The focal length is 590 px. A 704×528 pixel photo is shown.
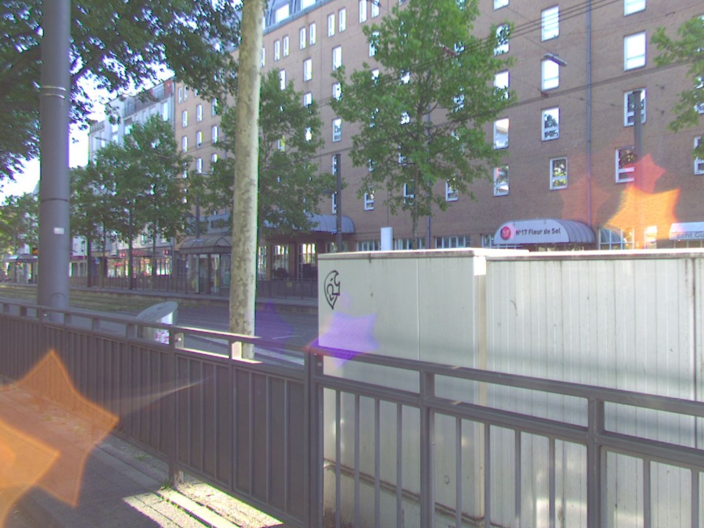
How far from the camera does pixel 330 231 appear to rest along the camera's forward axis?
25.1m

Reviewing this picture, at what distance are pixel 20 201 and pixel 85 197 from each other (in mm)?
30898

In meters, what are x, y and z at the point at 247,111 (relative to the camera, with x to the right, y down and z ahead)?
(-0.74, -1.06, 4.32)

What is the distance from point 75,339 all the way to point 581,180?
29.1 metres

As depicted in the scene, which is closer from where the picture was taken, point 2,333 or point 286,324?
point 2,333

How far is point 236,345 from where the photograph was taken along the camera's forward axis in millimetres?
11308

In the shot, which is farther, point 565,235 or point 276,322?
point 565,235

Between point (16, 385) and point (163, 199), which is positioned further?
point (163, 199)

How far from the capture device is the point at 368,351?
38.6ft

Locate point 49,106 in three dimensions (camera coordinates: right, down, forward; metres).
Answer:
(-3.06, -1.57, 6.41)

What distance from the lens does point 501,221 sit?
34.0 m

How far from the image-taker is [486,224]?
34800mm

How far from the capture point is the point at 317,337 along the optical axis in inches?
572

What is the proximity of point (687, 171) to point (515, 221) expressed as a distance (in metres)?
9.80

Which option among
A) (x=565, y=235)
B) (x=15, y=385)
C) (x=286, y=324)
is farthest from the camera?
(x=565, y=235)

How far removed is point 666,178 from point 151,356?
2525 cm

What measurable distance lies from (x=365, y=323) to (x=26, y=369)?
12750 mm

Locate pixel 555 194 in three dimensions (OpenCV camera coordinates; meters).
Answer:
(11.17, -3.70, 31.17)

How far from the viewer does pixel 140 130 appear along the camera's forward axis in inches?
1626

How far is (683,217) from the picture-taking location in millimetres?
25940

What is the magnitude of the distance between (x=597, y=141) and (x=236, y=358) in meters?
25.4

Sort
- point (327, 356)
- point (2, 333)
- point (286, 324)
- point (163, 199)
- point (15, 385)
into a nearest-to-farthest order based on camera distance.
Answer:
point (15, 385)
point (2, 333)
point (327, 356)
point (286, 324)
point (163, 199)

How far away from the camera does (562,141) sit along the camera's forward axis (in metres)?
30.8
